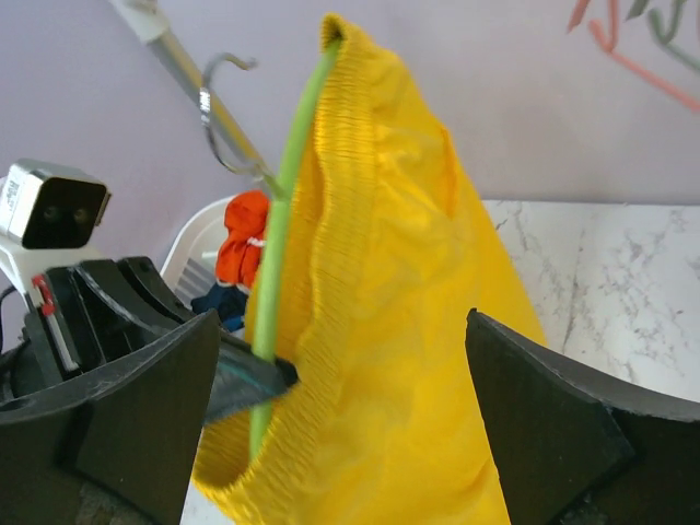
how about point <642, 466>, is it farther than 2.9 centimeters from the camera Yep
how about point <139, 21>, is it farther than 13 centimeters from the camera Yep
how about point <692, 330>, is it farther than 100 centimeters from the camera Nope
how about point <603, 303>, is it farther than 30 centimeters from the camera Yep
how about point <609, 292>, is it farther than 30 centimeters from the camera Yep
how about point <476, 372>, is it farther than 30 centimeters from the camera Nope
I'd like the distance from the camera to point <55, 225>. 22.1 centimeters
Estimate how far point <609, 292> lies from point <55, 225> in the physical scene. 63.3 centimeters
